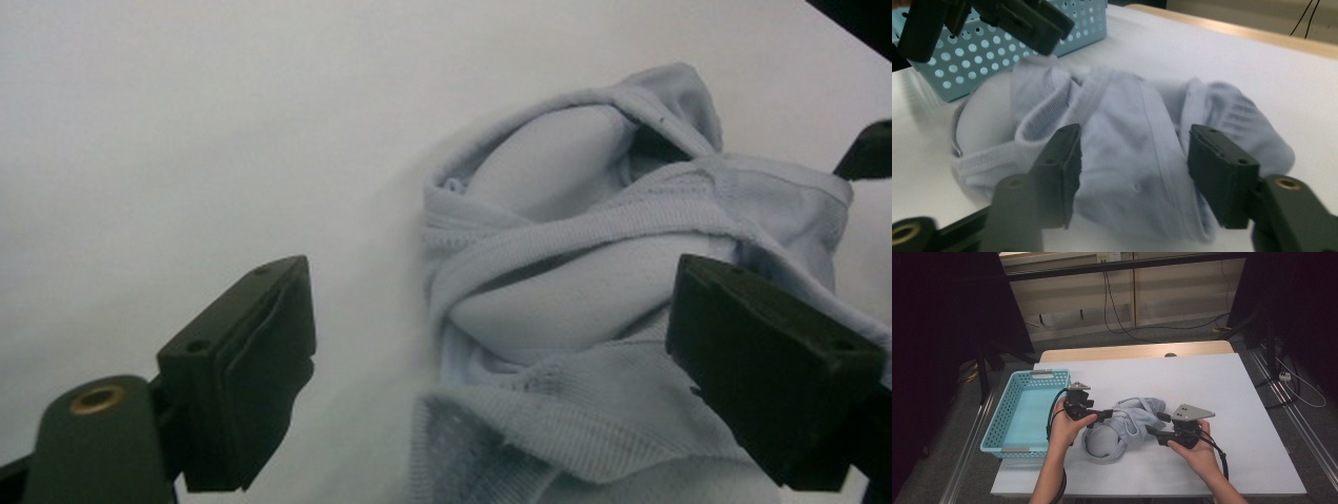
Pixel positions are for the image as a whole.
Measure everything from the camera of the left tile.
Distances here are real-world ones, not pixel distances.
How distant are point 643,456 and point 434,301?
0.08 meters

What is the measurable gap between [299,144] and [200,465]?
0.16 m

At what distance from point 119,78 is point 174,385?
0.20 meters

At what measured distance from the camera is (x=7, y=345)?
0.470 ft

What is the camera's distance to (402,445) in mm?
157

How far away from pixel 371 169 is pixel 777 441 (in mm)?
179

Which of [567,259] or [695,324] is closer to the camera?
[695,324]

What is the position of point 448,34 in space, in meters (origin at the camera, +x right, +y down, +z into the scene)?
(0.002, -0.129, 0.268)

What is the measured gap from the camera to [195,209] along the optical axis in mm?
180

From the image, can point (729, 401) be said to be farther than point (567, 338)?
No

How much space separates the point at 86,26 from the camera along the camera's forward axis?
208 mm

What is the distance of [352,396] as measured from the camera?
0.528 ft

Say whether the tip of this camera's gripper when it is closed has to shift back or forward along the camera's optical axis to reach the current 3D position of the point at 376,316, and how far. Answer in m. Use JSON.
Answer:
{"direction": "forward", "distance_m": 0.064}

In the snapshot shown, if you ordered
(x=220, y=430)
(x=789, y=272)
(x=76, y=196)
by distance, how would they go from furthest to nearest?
(x=76, y=196) → (x=789, y=272) → (x=220, y=430)

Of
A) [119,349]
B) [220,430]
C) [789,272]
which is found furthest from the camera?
[119,349]

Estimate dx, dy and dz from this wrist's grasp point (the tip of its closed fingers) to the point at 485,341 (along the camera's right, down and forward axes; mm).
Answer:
(2, 20, 26)

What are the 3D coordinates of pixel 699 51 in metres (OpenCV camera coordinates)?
(0.184, -0.146, 0.329)

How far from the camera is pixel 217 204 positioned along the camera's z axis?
7.20 inches

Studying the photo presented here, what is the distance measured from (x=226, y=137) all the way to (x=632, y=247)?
172mm

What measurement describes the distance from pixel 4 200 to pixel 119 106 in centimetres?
5.6

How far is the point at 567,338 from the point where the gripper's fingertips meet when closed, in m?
0.03

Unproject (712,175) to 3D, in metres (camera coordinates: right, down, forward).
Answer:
(0.078, -0.023, 0.133)

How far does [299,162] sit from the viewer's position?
0.662ft

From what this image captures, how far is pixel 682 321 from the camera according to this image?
8.3cm

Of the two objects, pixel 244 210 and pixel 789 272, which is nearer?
pixel 789 272

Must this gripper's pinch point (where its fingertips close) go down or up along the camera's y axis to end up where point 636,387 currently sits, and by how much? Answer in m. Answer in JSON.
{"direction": "down", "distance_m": 0.022}

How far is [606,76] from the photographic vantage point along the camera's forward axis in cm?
28.7
